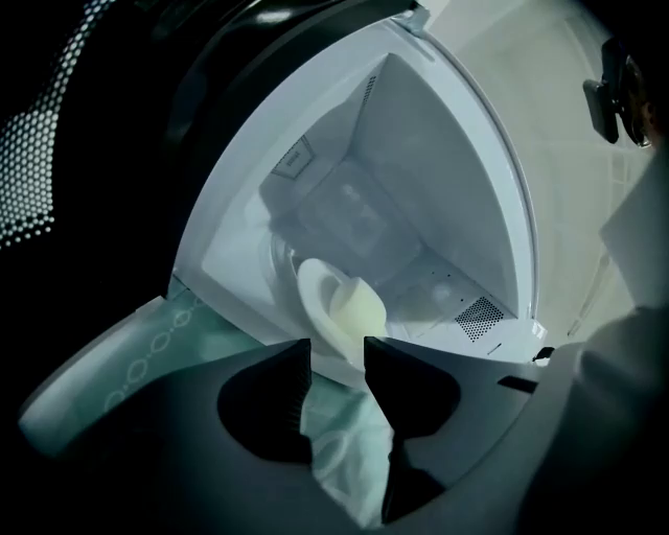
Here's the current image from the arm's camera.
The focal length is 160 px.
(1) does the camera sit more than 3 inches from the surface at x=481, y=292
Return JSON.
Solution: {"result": true}
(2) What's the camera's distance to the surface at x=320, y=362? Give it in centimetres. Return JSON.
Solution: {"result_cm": 12.8}
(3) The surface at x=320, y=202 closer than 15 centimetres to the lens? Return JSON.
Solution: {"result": false}
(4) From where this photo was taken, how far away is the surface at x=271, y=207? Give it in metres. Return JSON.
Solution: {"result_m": 0.199}
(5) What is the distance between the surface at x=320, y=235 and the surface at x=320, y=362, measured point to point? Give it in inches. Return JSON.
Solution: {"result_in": 10.6}
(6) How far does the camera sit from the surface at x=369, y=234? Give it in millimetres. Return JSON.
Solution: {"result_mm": 354}
